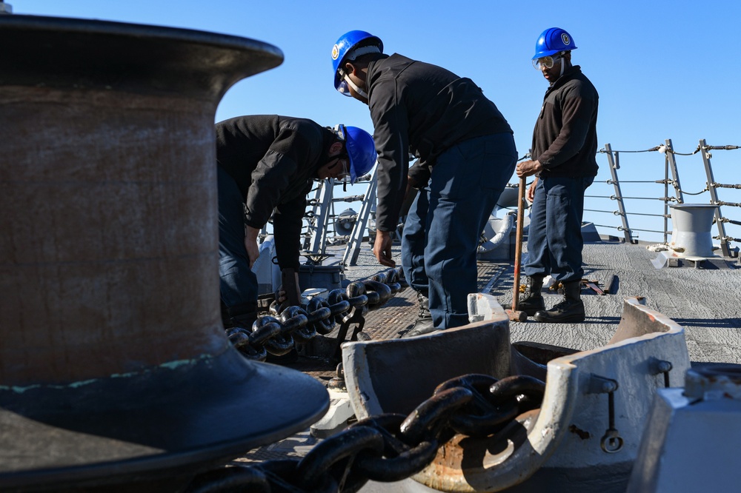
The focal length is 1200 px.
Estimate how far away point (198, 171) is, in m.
3.03
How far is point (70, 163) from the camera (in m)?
2.89
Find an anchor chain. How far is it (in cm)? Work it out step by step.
Pixel: (316, 316)
Edge pixels: (236, 347), (404, 280)
Span in pixels = √((404 − 236)² + (347 − 280)²) = 181 px
True span ≈ 73.7 cm
Distance = focal length × true span ÷ span in pixels = 1200 × 73.7 ÷ 181 = 488.6 cm
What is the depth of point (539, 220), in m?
6.69
